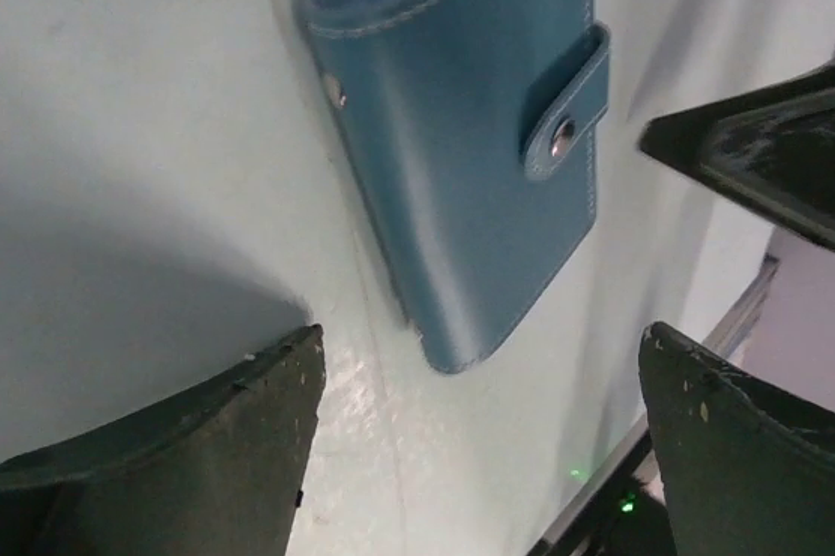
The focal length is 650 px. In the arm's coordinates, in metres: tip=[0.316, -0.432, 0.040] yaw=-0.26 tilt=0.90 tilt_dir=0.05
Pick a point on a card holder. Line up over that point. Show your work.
Card holder: pixel (455, 35)
Where the gripper would land: (425, 308)
Gap right in the picture ~ 0.007 m
Gap up in the picture ~ 0.066 m
Picture right, in the arm's axes = (cos(yaw), sin(yaw)) = (cos(-0.26), sin(-0.26)) = (0.966, -0.257)
Picture up, in the arm's axes = (-sin(yaw), cos(yaw)) = (0.257, 0.966)
Move = gap right * picture right + gap up * picture up = 0.007 * (0.966, -0.257) + 0.066 * (0.257, 0.966) = (0.024, 0.062) m
Goal = tip + move = (0.316, -0.432) + (0.024, 0.062) = (0.340, -0.370) m
Distance to move = sqrt(0.024**2 + 0.062**2) = 0.066 m
Lined up to begin with (within 0.02 m)? 0.066 >= 0.02, so no
